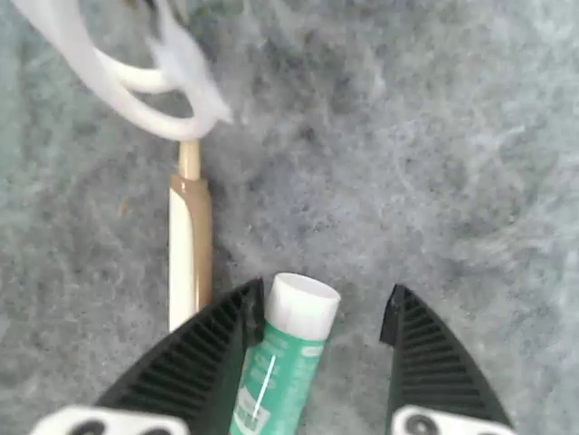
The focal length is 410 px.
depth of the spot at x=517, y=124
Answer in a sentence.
I'd estimate 12.8 cm.
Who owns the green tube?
Can't tell from the photo.
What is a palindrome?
It is a word or phrase that reads the same forwards and backwards.
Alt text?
A gripper's black fingers reach around a green tube with a white top on a mottled grey surface.
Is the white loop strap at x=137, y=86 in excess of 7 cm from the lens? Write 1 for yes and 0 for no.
1
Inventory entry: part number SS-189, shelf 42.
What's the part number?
The part number is SS-189.
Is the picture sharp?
No, it looks somewhat soft and blurry.
